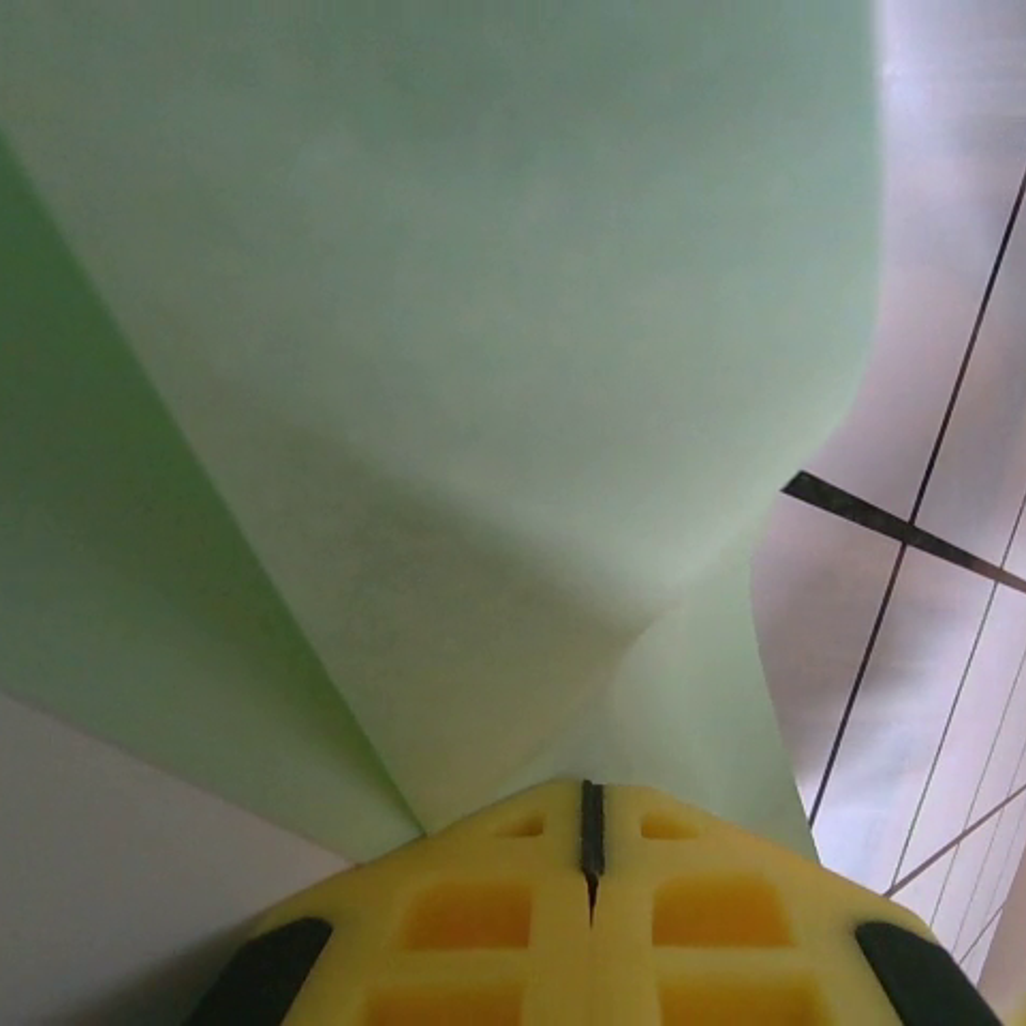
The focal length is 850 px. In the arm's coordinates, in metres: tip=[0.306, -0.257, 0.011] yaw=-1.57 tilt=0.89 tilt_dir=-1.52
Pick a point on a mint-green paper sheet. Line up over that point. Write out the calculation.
Mint-green paper sheet: pixel (486, 289)
Going straight down, the gripper lands at: (568, 812)
Gap right in the picture ≈ -0.009 m
Gap up in the picture ≈ 0.059 m
Picture right, in the arm's axes = (cos(yaw), sin(yaw)) = (cos(-1.57), sin(-1.57)) = (0.001, -1.000)
Picture up, in the arm's axes = (-sin(yaw), cos(yaw)) = (1.000, 0.001)
Move = gap right · picture right + gap up · picture up = -0.009 · (0.001, -1.000) + 0.059 · (1.000, 0.001) = (0.059, 0.009) m
Target = tip + move = (0.306, -0.257) + (0.059, 0.009) = (0.365, -0.248) m
Distance to move = √(0.059² + 0.009²) = 0.060 m
Already lined up (within 0.02 m)? 0.060 ≥ 0.02, so no
